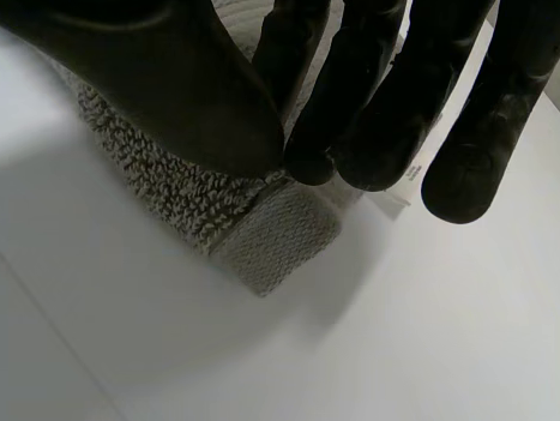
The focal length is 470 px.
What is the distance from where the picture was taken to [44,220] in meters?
0.121

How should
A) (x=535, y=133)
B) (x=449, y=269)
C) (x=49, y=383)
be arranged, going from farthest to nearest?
(x=535, y=133), (x=449, y=269), (x=49, y=383)

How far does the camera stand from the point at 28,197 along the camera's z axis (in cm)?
12.1

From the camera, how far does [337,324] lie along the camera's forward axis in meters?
0.158

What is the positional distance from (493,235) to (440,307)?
79mm

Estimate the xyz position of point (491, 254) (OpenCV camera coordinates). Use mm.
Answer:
(110, 23, 240)

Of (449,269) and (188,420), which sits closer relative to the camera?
(188,420)

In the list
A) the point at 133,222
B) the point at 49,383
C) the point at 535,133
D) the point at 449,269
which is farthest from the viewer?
the point at 535,133

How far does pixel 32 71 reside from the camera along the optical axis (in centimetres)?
13.8

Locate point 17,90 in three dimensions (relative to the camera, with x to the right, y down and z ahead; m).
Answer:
(-0.072, -0.033, 0.134)

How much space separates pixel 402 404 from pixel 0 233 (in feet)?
0.444

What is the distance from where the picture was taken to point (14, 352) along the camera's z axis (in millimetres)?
104

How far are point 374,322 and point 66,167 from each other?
0.112 m

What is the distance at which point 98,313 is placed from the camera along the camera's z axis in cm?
11.7

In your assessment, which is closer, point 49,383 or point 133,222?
point 49,383

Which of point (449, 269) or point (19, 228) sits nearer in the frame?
point (19, 228)

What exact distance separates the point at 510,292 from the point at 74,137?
21.4 centimetres

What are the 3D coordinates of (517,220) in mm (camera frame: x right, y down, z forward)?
(145, 6, 279)

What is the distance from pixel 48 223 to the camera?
12.1 cm

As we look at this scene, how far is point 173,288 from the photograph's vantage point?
5.12 inches

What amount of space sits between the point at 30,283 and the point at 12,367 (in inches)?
0.74

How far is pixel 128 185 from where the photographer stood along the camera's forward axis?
13.8 centimetres

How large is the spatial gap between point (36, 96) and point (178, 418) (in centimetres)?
9.5
